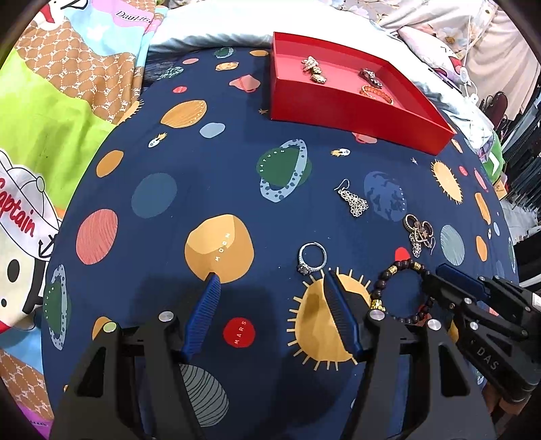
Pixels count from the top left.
the point at (229, 251) or the point at (173, 117) in front = The point at (229, 251)
the point at (318, 337) or the point at (430, 230) in front = The point at (318, 337)
the point at (288, 396) or the point at (126, 158) in front = The point at (288, 396)
the point at (288, 396)–the point at (126, 158) distance = 23.2 centimetres
